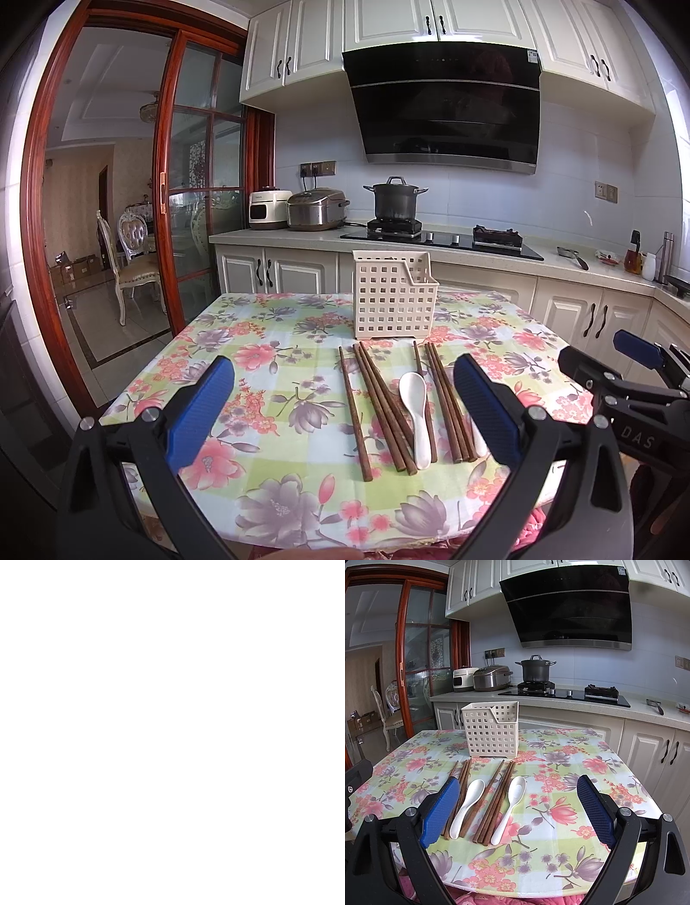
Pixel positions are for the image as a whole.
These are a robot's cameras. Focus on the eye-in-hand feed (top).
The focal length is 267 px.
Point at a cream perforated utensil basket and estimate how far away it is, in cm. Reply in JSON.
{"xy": [392, 296], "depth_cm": 44.4}
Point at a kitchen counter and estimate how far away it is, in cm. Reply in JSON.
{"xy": [474, 255], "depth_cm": 78.8}
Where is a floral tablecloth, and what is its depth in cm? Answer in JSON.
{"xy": [268, 387], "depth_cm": 33.7}
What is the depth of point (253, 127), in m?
1.548
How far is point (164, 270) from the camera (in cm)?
118.4
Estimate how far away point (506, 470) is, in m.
0.187
